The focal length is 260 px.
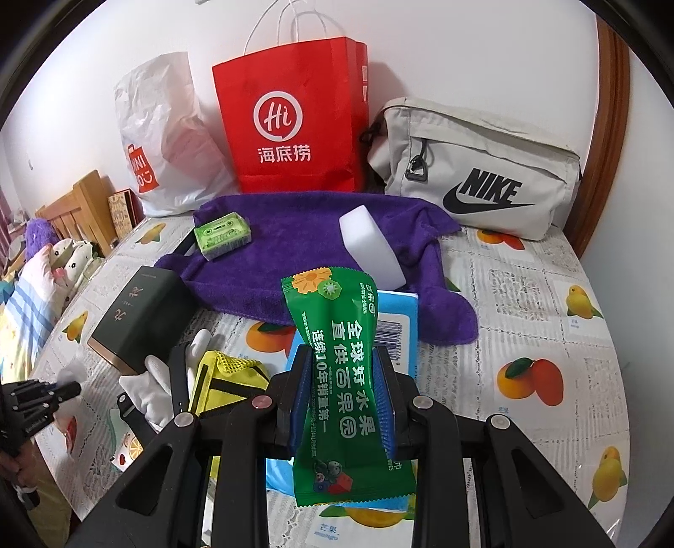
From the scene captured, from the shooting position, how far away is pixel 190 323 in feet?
0.850

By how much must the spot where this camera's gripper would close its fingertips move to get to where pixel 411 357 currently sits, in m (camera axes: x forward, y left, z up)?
(0.034, -0.044, -0.010)

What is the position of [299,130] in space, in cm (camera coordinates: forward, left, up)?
(33.4, 6.5, 23.5)

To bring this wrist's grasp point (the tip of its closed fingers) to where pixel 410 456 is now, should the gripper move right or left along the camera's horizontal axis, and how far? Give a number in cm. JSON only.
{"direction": "right", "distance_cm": 1.9}

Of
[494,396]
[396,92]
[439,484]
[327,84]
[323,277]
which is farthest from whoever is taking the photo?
[396,92]

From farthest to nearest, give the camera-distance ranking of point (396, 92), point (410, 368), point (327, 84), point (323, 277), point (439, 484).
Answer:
point (396, 92) > point (327, 84) > point (410, 368) > point (323, 277) > point (439, 484)

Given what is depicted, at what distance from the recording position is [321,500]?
0.263 feet

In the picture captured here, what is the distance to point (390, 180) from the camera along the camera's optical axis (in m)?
0.389

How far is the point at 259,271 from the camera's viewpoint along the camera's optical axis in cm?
30.6

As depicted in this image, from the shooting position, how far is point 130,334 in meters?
0.178

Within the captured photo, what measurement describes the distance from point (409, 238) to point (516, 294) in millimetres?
155

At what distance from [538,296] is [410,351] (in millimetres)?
229

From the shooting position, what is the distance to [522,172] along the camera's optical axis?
0.279m

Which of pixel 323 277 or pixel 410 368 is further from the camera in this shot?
pixel 410 368

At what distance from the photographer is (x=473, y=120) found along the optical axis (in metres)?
0.272

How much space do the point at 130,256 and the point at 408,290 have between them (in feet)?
1.574

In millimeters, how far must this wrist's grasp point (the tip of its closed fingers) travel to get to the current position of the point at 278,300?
123

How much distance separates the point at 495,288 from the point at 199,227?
1.329 feet

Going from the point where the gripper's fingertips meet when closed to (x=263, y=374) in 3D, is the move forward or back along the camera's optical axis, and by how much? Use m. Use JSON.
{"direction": "forward", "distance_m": 0.073}

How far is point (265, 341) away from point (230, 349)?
0.124 feet

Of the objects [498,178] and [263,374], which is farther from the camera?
[498,178]

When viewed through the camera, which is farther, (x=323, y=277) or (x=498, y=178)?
(x=498, y=178)

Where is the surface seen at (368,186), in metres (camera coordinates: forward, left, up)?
(0.436, -0.046, 0.179)

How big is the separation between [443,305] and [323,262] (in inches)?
5.99

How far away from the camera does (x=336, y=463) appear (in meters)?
0.090

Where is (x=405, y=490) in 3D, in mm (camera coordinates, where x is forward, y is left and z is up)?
(84, -27, -87)

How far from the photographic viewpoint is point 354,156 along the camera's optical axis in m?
0.360
